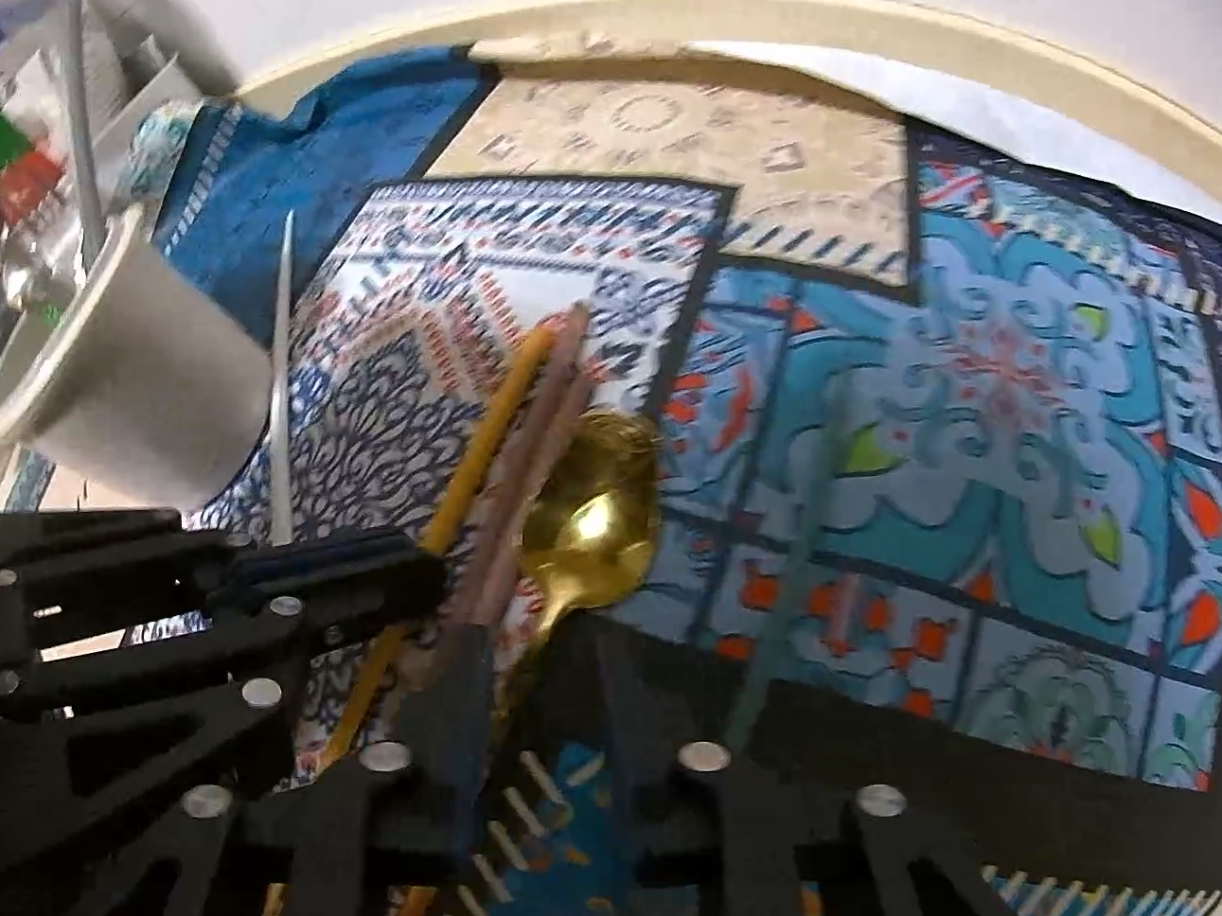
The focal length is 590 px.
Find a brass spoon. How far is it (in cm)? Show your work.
Location: (590, 527)
Edges: (522, 532), (656, 532)
Apparent size = 656 - 522 = 134 px
Actual size ≈ 3.2 cm
Distance from the camera = focal length · actual size / apparent size = 590 · 3.2 / 134 = 14.1 cm
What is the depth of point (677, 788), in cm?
7.4
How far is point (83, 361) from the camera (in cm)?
13.3
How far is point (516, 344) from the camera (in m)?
0.182
